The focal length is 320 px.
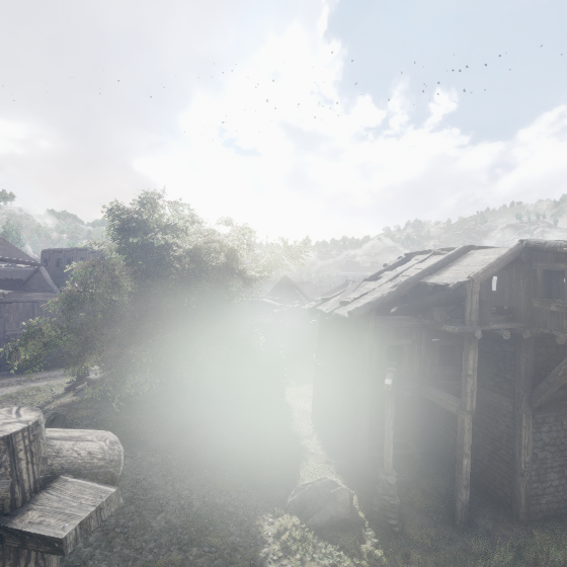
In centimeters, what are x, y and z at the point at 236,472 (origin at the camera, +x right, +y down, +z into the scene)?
(-188, 756, 1282)

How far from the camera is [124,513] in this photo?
10.1m

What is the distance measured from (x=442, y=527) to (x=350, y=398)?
5561 millimetres

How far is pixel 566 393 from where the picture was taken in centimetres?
1118

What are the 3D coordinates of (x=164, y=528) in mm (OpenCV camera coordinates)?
(-3613, 7445, 9706)

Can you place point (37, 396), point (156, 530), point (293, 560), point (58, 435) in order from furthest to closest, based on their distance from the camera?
point (37, 396) > point (156, 530) > point (293, 560) > point (58, 435)

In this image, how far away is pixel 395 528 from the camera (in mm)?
10623

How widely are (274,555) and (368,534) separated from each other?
3253 millimetres

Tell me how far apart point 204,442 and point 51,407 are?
30.4 ft

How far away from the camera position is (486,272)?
1121 cm

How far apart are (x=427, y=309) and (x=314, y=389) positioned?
7.73m

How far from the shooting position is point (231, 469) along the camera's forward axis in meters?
13.0

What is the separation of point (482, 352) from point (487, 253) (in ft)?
13.2

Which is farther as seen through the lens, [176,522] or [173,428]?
[173,428]

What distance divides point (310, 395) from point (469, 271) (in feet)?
52.7

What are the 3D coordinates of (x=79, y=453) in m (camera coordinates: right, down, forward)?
(-1.68, 1.40, 2.62)

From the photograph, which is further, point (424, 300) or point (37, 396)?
point (37, 396)

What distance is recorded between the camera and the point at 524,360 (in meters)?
11.6

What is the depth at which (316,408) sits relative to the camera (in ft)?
57.1

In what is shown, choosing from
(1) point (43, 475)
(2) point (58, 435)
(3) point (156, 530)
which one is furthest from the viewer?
(3) point (156, 530)

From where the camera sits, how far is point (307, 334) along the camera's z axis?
3350 centimetres

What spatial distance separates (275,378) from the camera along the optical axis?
22704 millimetres

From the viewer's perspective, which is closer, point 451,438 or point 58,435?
point 58,435
